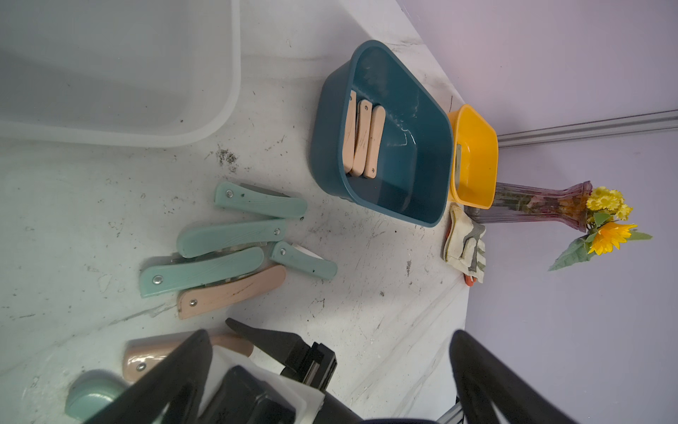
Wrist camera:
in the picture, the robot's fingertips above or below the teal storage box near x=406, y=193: below
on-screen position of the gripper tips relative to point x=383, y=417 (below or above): above
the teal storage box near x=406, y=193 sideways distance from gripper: 126 mm to the right
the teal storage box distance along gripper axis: 316 mm
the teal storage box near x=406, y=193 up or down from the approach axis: down
